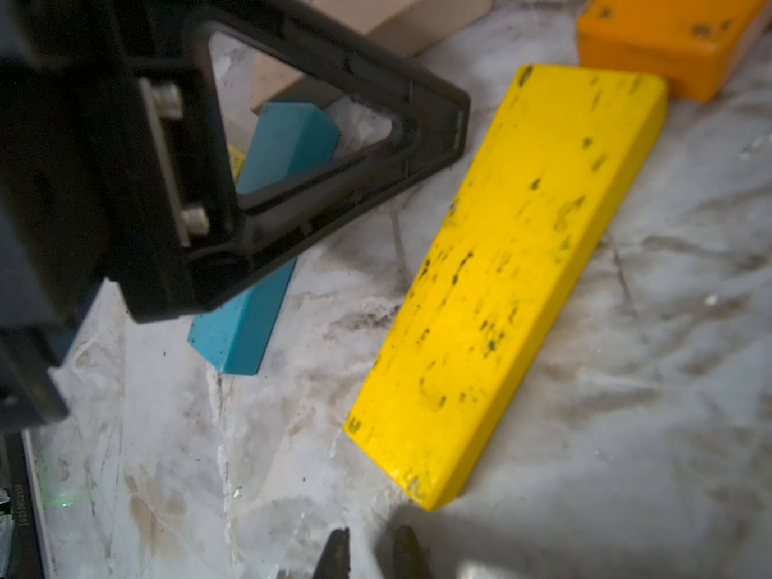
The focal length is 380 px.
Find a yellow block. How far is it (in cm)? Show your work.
Pixel: (577, 124)
Opposite edges: (438, 235), (562, 304)
Size in pixels = √((562 - 438)² + (304 - 235)²) = 142 px
Real size ≈ 3.0 cm
Depth = focal length × real size / size in pixels = 380 × 3.0 / 142 = 8.0 cm
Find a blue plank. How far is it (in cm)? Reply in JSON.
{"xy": [296, 136], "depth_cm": 12.5}
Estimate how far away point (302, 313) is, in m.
0.132
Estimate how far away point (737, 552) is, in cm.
6.3
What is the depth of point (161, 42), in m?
0.061
